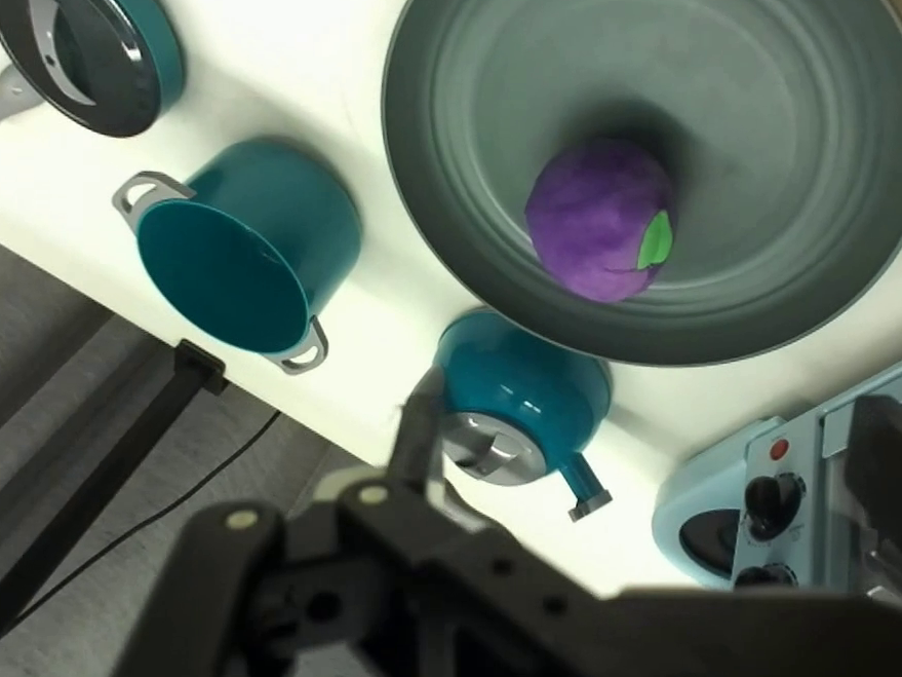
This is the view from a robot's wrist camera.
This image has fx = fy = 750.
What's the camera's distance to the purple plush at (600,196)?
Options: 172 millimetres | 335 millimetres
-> 335 millimetres
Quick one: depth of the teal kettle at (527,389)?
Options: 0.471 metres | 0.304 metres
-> 0.471 metres
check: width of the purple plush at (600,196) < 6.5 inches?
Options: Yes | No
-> Yes
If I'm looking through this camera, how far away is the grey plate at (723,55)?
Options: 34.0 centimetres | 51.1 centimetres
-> 34.0 centimetres
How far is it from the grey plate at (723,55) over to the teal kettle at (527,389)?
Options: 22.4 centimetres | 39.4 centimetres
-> 22.4 centimetres
